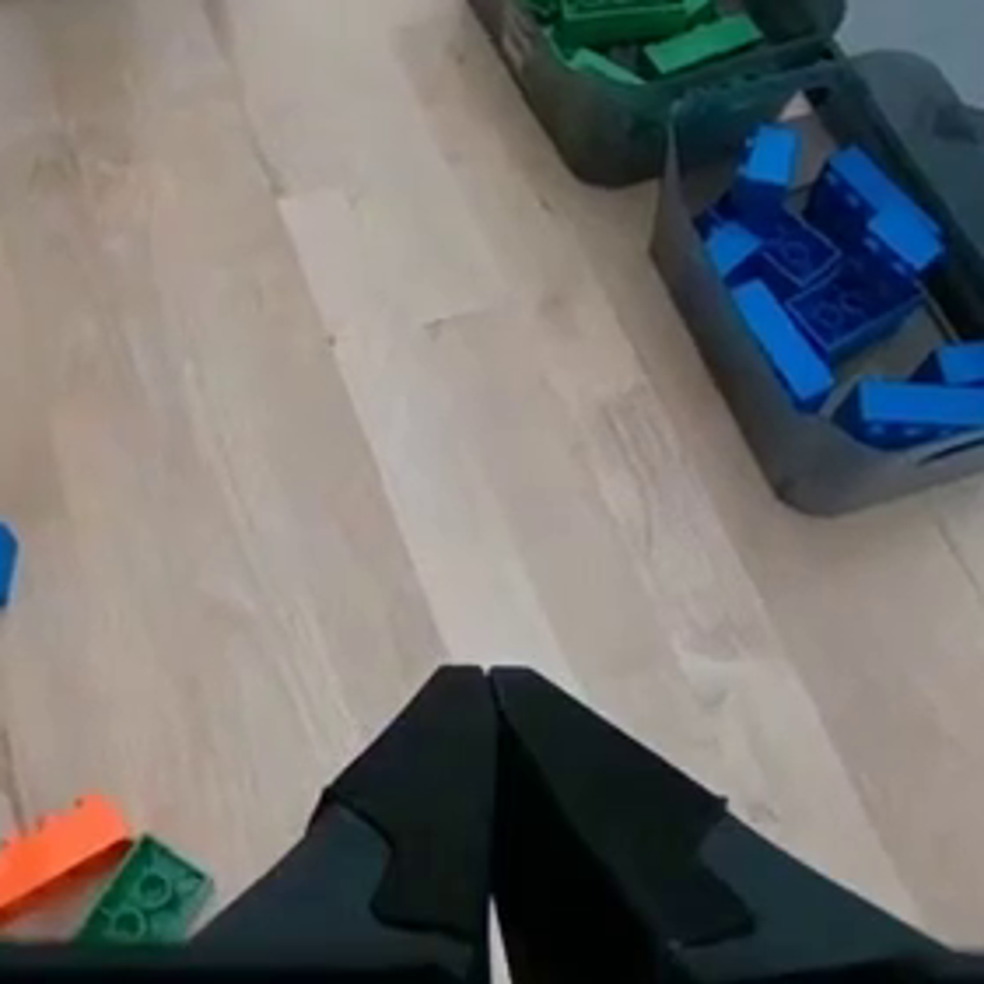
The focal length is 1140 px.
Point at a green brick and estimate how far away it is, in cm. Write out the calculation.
Pixel: (618, 5)
Endpoints: (560, 11), (679, 4)
Size in the image = sqrt((679 - 560)^2 + (11 - 4)^2) = 119 px
Physical size: about 6.5 cm
Depth = focal length * physical size / size in the image = 1140 * 6.5 / 119 = 62.3 cm
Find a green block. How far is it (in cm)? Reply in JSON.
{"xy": [159, 887], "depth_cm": 43.3}
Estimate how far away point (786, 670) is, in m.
0.493
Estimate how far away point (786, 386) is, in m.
0.509
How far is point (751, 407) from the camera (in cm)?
52.3
